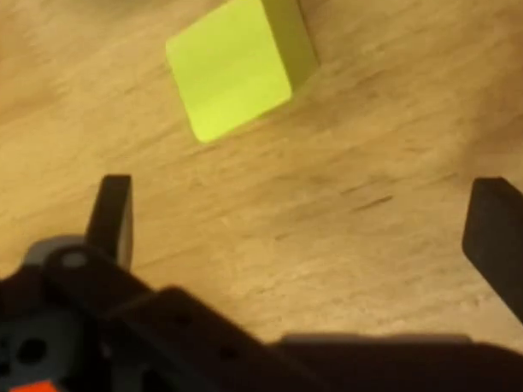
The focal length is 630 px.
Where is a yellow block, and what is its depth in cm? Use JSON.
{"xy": [242, 58], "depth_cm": 15.2}
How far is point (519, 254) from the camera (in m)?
0.136
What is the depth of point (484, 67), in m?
0.163
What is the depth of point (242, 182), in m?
0.199
